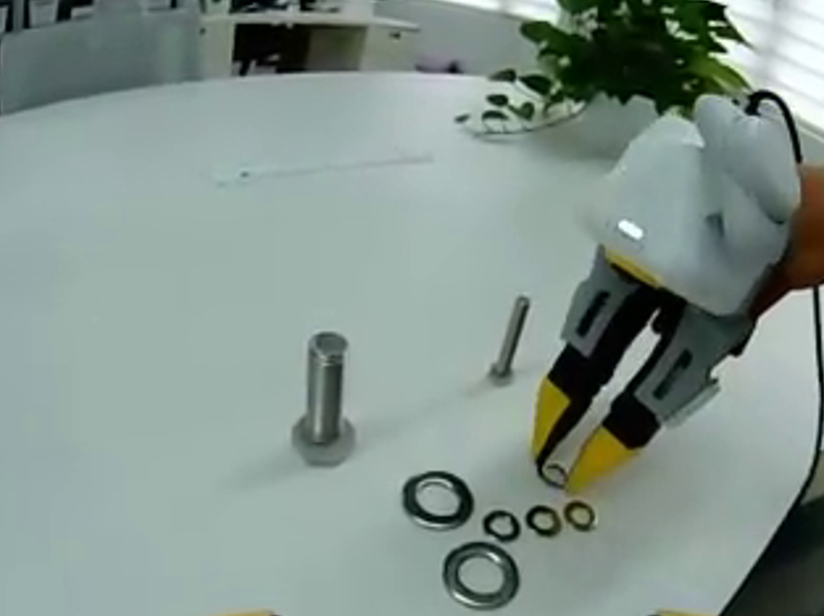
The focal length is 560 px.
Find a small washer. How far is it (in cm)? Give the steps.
Pixel: (417, 512)
Edges: (404, 500), (472, 500)
Size in the image = 472 − 404 = 68 px
Actual size ≈ 3.5 cm
Depth = focal length × actual size / size in the image = 560 × 3.5 / 68 = 28.8 cm
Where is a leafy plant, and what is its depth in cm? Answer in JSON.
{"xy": [622, 43], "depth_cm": 80.2}
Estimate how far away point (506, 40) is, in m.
3.091
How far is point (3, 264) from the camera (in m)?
0.364
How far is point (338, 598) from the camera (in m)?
0.226
